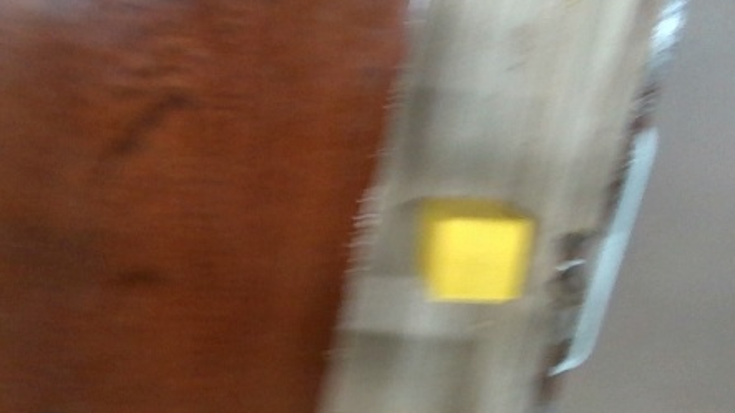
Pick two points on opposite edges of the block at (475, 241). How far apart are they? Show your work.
Physical span ≈ 6.9 cm
Endpoints: (475, 198), (475, 304)
Apparent span = 304 - 198 = 106 px
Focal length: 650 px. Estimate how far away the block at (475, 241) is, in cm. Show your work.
Depth = focal length · physical span / apparent span = 650 · 6.9 / 106 = 42.3 cm
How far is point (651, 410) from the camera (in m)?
0.591
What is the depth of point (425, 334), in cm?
51.4
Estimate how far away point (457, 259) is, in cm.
40.1
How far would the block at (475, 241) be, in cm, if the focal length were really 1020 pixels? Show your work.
Depth = focal length · physical span / apparent span = 1020 · 6.9 / 106 = 66.4 cm
